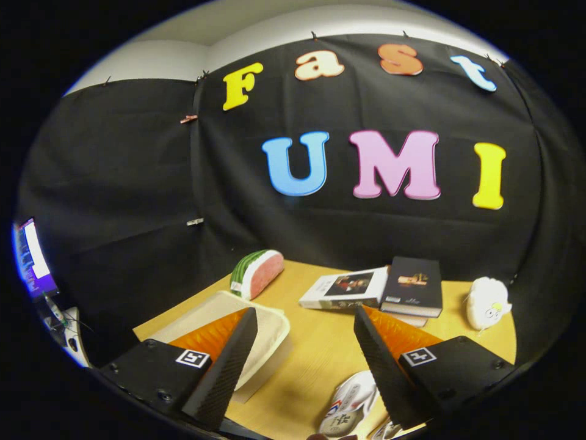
I'd like the distance from the camera to the surface at x=253, y=185. A rough figure will do.
The camera is separated from the surface at x=253, y=185 by 97 cm.
Determine whether the surface at x=337, y=280 or the surface at x=284, y=91 is closer to the camera.
Looking at the surface at x=337, y=280 and the surface at x=284, y=91, what sits nearer the lens is the surface at x=337, y=280.
What depth would a depth sensor at the camera report for the surface at x=221, y=143? A rough figure will do.
The surface at x=221, y=143 sits 100 cm from the camera.
please estimate depth for the surface at x=289, y=184
A rough figure will do.
In camera coordinates, the surface at x=289, y=184 has a depth of 90 cm.
Estimate how far from the lens the surface at x=313, y=367 is. A rough figure will do.
The range from the camera to the surface at x=313, y=367 is 35 cm.
